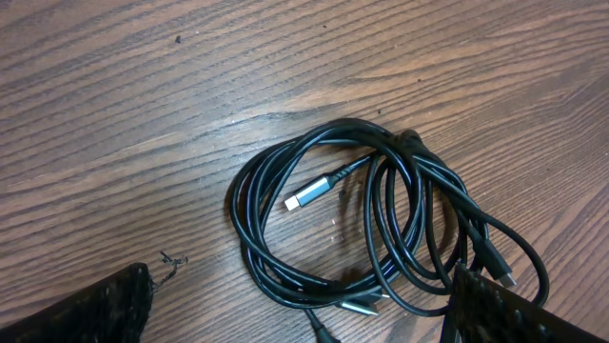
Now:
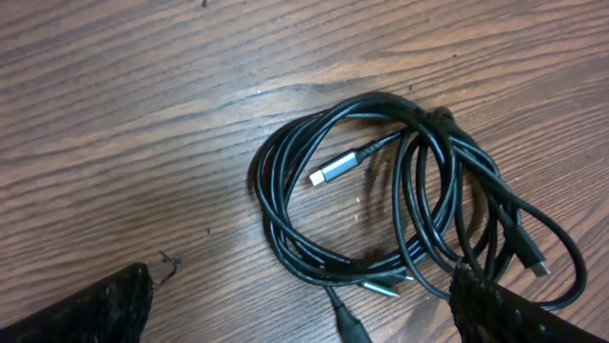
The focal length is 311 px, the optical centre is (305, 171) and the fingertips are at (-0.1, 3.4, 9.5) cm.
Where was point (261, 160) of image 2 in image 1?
[236, 188]
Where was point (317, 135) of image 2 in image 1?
[290, 163]
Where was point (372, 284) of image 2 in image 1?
[350, 304]
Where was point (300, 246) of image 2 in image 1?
[277, 270]
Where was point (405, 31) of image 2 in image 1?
[373, 59]
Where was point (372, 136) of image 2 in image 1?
[344, 160]
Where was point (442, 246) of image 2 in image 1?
[413, 264]
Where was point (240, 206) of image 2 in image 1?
[218, 234]
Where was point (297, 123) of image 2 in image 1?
[271, 151]
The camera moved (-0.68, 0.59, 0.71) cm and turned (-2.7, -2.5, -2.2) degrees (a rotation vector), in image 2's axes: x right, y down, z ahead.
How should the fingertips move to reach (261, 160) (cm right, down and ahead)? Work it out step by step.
In image 1: (236, 188)
Lens distortion: small
Without the rotation = (236, 188) rotated by (2.7, 2.5, 2.2) degrees = (250, 171)
Parallax in x = 250 - 261 = -11 px
Pixels from centre = 250 - 305 = -55 px
Depth = (focal length × move right - pixels from centre × move ahead) / parallax = (311 × (-0.68) - (-55) × 0.71) / (-11) = (-211.48 - (-39.05)) / (-11) = -172.43 / (-11) = 15.7 cm
Right of the camera = (x - centre x) × depth / focal length = (261 - 305) × 15.7 / 311 = -2.2 cm
Down from the camera = (y - centre y) × depth / focal length = (160 - 171) × 15.7 / 311 = -0.6 cm
Offset = (right, down, depth) - fingertips = (-2.2, -0.6, 15.7) - (-0.1, 3.4, 9.5) = (-2.1, -4.0, 6.2) cm
Between the fingers? no
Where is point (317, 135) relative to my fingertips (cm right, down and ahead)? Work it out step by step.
In image 1: (290, 163)
Lens distortion: small
Without the rotation = (290, 163) rotated by (2.7, 2.5, 2.2) degrees = (304, 148)
Parallax in x = 304 - 317 = -13 px
Pixels from centre = 304 - 305 = -1 px
Depth = (focal length × move right - pixels from centre × move ahead) / parallax = (311 × (-0.68) - (-1) × 0.71) / (-13) = (-211.48 - (-0.71)) / (-13) = -210.77 / (-13) = 16.2 cm
Right of the camera = (x - centre x) × depth / focal length = (317 - 305) × 16.2 / 311 = 0.6 cm
Down from the camera = (y - centre y) × depth / focal length = (135 - 171) × 16.2 / 311 = -1.9 cm
Offset = (right, down, depth) - fingertips = (0.6, -1.9, 16.2) - (-0.1, 3.4, 9.5) = (0.7, -5.3, 6.7) cm
Between the fingers? no
